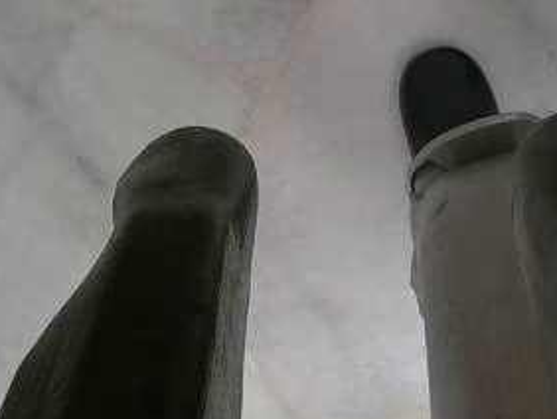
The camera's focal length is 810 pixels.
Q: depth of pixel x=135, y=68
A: 570 mm
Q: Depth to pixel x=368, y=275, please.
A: 584 mm
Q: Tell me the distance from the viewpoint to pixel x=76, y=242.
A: 611 mm
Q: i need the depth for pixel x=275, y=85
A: 559 mm
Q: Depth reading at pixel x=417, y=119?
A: 533 mm
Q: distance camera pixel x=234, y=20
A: 552 mm
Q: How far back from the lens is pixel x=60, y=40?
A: 572 mm
